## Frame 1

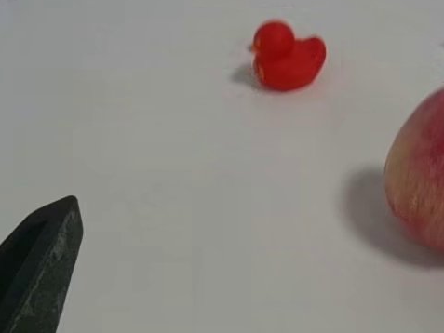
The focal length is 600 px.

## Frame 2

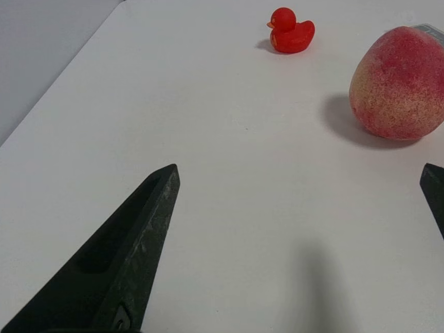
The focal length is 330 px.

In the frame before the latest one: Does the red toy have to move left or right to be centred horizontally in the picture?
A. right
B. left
B
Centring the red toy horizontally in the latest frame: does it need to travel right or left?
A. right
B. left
B
